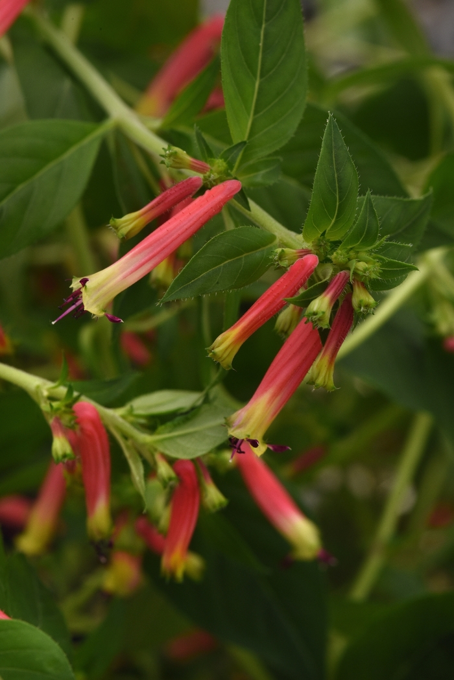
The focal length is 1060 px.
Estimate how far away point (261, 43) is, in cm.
14.6
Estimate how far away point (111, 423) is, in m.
0.147
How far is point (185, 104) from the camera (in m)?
0.167
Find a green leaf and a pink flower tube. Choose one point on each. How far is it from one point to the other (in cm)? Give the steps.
Green leaf: pixel (333, 188), depth ≈ 13.0 cm
Pink flower tube: pixel (146, 254), depth ≈ 13.3 cm
Offset across the image ≈ 2.4 cm
Depth offset = 13.3 - 13.0 = 0.3 cm
Distance = √(offset across the image² + depth offset²) = √(2.4² + 0.3²) = 2.4 cm
